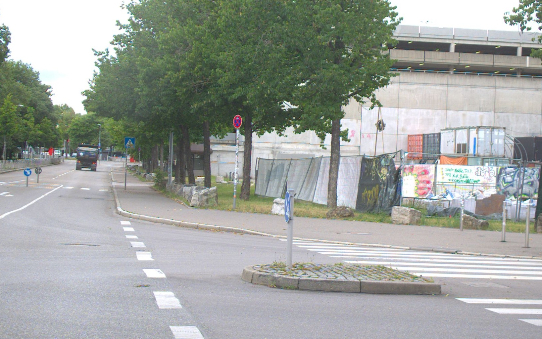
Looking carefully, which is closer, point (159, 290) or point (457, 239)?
point (159, 290)

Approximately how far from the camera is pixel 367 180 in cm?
3771

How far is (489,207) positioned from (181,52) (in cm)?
1414

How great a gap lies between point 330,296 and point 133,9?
39547 millimetres

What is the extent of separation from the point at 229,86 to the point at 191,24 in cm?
1001

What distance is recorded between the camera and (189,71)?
44223 millimetres

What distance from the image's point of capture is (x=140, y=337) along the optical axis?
1007 cm

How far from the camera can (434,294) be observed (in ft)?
46.5

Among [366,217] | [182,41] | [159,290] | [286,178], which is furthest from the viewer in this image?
[286,178]

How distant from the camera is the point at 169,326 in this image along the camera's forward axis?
10.9m

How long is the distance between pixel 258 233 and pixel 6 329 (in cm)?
1684

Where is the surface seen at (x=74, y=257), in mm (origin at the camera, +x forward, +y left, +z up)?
(18385, 3150, -1401)

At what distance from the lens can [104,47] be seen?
175 feet

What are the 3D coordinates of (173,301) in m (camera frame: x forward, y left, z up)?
(12.78, 1.09, -1.46)

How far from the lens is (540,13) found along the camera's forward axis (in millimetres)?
29595

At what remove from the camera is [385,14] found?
3492cm

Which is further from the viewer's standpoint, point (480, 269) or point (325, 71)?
point (325, 71)

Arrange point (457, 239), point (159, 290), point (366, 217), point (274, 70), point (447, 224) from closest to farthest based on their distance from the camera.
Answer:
point (159, 290)
point (457, 239)
point (447, 224)
point (366, 217)
point (274, 70)

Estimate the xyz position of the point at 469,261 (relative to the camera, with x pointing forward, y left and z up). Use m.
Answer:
(20.79, -3.59, -1.65)

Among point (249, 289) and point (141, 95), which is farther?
point (141, 95)

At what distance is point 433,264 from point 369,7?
18.0 meters

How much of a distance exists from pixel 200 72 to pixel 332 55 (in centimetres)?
901

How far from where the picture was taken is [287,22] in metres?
36.6
